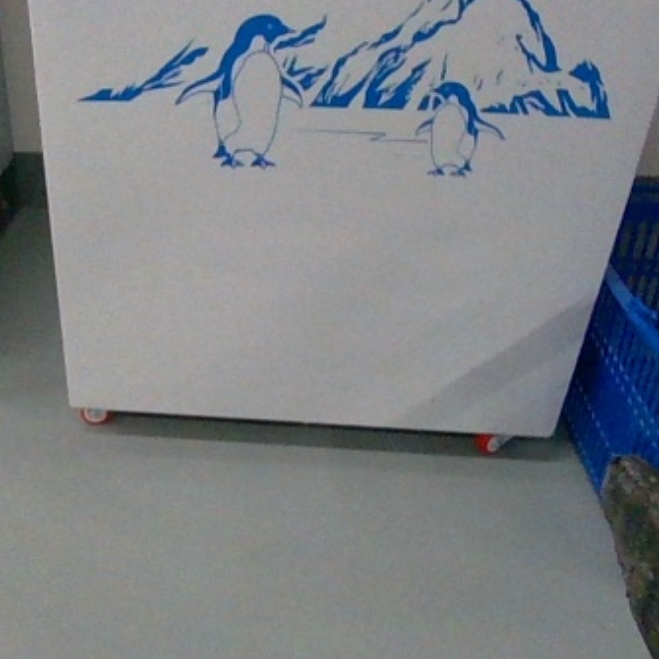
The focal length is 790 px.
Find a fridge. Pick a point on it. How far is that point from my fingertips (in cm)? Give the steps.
Where the fingertips would meet: pixel (290, 477), depth ≈ 10.2 cm
Fridge: pixel (351, 65), depth ≈ 61.4 cm
Forward = object depth - fingertip depth = 61.4 - 10.2 = 51.2 cm
Right of the fingertips ≈ 9.2 cm
Down from the fingertips ≈ -21.5 cm
Total distance = √(forward² + right² + down²) = √(51.2² + 9.2² + (-21.5)²) = 56.3 cm
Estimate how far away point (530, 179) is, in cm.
65.3
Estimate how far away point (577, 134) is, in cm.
63.1
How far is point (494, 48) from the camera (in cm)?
59.9
